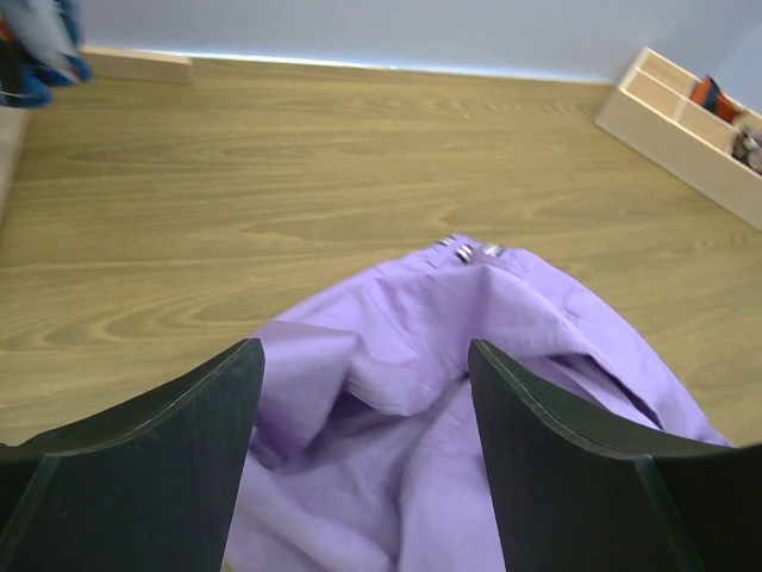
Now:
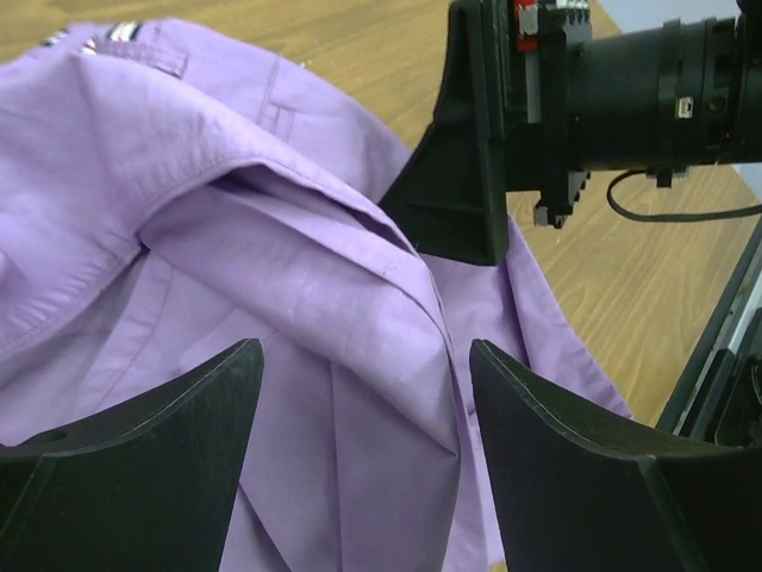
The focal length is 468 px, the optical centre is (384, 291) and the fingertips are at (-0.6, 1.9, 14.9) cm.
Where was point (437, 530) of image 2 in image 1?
out of view
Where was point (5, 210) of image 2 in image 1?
[407, 329]
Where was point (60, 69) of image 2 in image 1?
[476, 271]
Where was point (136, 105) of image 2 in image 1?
[516, 301]
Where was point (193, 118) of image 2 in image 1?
[550, 317]
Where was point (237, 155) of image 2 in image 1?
[576, 346]
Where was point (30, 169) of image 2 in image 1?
[430, 313]
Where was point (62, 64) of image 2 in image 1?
[478, 269]
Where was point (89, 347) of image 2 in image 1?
[424, 424]
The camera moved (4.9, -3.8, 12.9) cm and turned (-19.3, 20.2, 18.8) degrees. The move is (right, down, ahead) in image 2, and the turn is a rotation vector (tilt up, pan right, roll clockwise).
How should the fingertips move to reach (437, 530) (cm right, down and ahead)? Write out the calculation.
In image 1: out of view, so can't triangulate
Depth ≈ 15.2 cm
Right of the camera = (x - centre x) × depth / focal length = (437 - 384) × 15.2 / 468 = 1.7 cm
Down from the camera = (y - centre y) × depth / focal length = (530 - 291) × 15.2 / 468 = 7.8 cm
From the fingertips = (right, down, depth) - fingertips = (1.7, 7.8, 15.2) - (-0.6, 1.9, 14.9) = (2.3, 5.9, 0.3) cm
Would the fingertips close on that exact spot? no
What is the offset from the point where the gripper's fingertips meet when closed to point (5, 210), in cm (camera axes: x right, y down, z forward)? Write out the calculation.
In image 1: (407, 329)
Lens distortion: small
With the camera's turn undone = (407, 329) rotated by (19.3, -20.2, -18.8) degrees = (222, 187)
Parallax in x = 222 - 5 = 217 px
Pixels from centre = 222 - 384 = -162 px
Depth = (focal length × move right - pixels from centre × move ahead) / parallax = (468 × 4.9 - (-162) × 12.9) / 217 = (2293.2 - (-2089.8)) / 217 = 4383 / 217 = 20.2 cm
Right of the camera ≈ -16.6 cm
Down from the camera ≈ -3.6 cm
From the fingertips = (right, down, depth) - fingertips = (-16.6, -3.6, 20.2) - (-0.6, 1.9, 14.9) = (-16.0, -5.5, 5.3) cm
Would the fingertips close on that exact spot? no
